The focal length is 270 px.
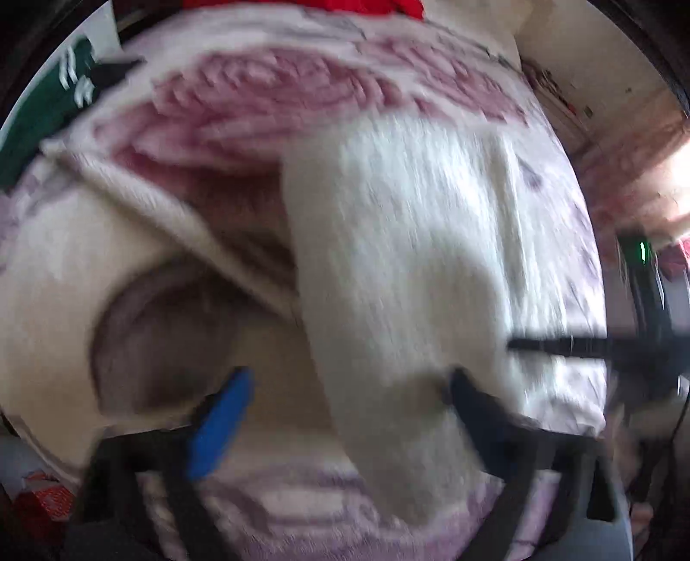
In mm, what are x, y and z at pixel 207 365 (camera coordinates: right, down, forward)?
(-103, 55, 173)

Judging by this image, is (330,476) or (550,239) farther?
(550,239)

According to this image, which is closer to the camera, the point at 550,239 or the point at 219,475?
the point at 219,475

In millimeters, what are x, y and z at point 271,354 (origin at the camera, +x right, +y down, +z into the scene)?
(-55, 46, 188)

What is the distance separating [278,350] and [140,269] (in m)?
0.139

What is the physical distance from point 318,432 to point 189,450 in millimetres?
136

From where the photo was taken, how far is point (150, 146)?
0.194 meters

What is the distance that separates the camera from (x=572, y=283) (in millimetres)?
296

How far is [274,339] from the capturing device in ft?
0.630

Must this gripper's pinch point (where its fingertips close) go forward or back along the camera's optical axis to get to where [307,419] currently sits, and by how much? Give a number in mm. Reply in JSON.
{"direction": "forward", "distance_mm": 49}

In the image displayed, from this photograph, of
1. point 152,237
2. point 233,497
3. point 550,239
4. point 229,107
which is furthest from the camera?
point 550,239

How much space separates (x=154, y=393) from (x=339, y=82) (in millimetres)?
444

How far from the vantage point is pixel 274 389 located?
181 mm

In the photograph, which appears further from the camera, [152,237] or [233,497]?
[152,237]

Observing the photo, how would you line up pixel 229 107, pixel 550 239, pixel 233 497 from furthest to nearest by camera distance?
1. pixel 550 239
2. pixel 229 107
3. pixel 233 497

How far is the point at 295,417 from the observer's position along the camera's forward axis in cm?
17.8

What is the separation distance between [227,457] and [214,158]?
27.2cm

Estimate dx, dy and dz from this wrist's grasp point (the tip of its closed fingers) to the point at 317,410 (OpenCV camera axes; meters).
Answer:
(-0.021, 0.053, 0.052)

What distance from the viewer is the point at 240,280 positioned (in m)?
0.185

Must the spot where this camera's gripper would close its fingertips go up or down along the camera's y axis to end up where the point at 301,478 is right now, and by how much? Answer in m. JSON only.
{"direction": "down", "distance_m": 0.106}

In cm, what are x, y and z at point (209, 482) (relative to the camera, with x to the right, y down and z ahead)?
(-10.3, 14.5, 14.2)

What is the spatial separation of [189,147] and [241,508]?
33.8 centimetres

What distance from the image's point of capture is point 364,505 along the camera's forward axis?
164 mm

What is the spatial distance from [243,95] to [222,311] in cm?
27.1

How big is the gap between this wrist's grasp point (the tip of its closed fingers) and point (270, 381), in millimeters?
81

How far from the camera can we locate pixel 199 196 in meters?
0.210

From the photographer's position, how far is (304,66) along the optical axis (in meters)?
0.295
